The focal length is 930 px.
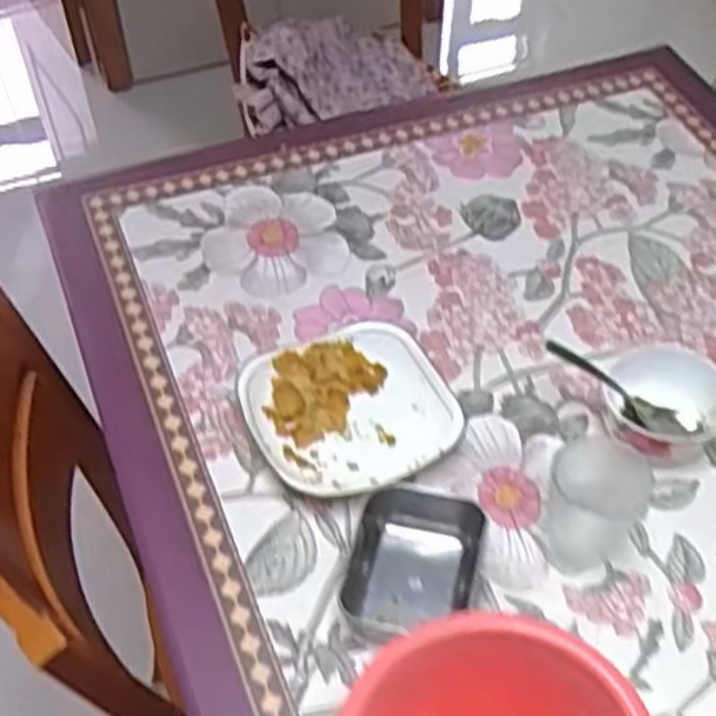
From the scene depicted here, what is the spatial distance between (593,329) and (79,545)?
59.5 centimetres

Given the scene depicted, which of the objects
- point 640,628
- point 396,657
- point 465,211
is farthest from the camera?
point 465,211

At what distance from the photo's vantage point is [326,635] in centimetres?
71.3

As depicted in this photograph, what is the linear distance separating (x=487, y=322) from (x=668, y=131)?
0.393 meters

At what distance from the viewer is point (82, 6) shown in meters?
2.194

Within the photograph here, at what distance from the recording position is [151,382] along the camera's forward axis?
0.885 meters

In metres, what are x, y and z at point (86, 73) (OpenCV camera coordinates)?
(-0.675, -0.692, 2.465)

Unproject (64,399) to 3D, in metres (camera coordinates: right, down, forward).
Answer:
(-0.296, 0.044, 0.949)

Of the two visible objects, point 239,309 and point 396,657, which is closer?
point 396,657

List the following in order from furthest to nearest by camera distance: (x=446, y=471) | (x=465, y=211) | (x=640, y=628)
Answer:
(x=465, y=211) > (x=446, y=471) > (x=640, y=628)

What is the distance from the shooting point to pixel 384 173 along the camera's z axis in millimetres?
1092

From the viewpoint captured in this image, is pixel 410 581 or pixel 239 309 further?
pixel 239 309

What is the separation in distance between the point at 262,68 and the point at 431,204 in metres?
0.560

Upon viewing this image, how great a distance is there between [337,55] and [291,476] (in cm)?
94.7

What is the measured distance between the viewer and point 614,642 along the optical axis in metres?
0.710

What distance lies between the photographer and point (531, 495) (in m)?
0.802

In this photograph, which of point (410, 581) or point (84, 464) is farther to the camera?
point (84, 464)

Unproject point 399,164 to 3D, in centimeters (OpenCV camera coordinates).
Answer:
(4.8, -21.6, 110.9)

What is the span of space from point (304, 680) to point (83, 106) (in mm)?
2246

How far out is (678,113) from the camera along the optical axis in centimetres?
118.1

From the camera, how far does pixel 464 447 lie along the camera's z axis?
2.697ft

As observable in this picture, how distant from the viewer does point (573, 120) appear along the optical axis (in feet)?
3.813

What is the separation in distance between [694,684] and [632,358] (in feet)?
0.985
